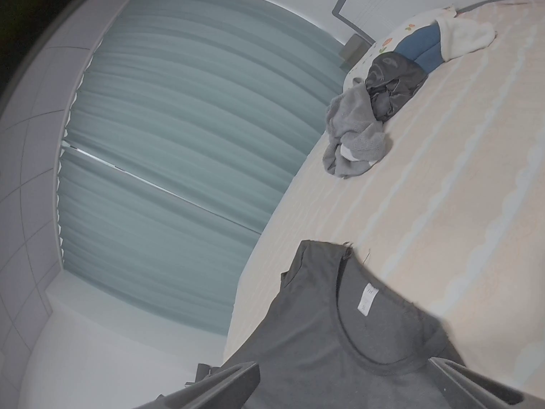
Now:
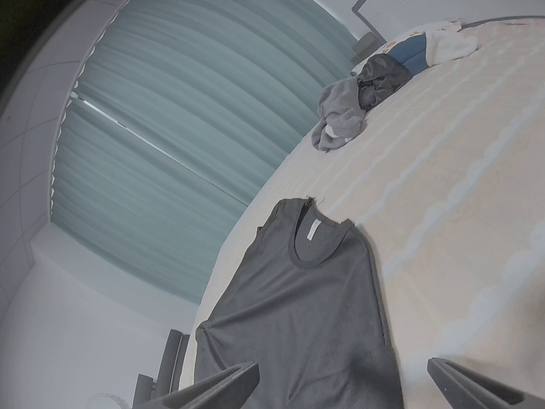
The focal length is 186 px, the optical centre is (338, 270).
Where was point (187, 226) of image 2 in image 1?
[202, 261]
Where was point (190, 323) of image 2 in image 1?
[219, 356]
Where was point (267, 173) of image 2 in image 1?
[275, 197]
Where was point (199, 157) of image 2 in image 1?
[203, 191]
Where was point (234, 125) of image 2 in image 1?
[233, 154]
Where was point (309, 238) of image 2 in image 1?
[362, 312]
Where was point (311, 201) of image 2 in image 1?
[349, 251]
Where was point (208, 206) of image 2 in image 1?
[220, 239]
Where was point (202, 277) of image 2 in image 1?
[223, 308]
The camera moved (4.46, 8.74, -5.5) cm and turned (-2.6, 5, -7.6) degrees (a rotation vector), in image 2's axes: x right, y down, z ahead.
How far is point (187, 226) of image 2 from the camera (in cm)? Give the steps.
In image 1: (202, 261)
Lens distortion: too large to triangulate
Depth: about 148.7 cm
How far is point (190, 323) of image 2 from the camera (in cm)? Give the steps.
In image 1: (219, 356)
Lens distortion: too large to triangulate
Depth: about 195.7 cm
